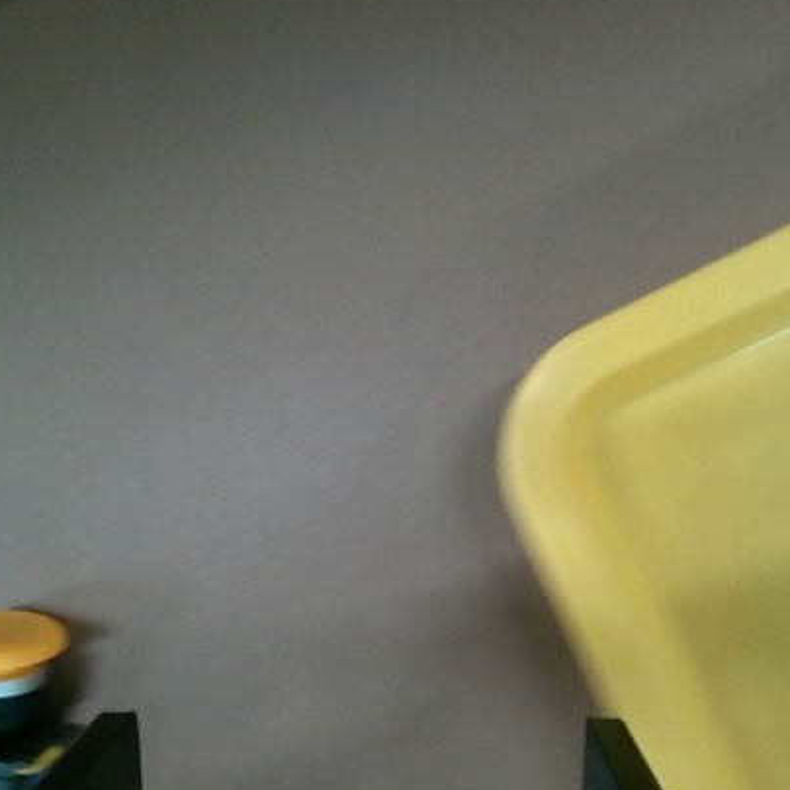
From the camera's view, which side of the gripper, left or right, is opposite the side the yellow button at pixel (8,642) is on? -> right
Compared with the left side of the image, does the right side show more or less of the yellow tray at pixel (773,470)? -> more
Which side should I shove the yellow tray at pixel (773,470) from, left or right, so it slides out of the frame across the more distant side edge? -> right
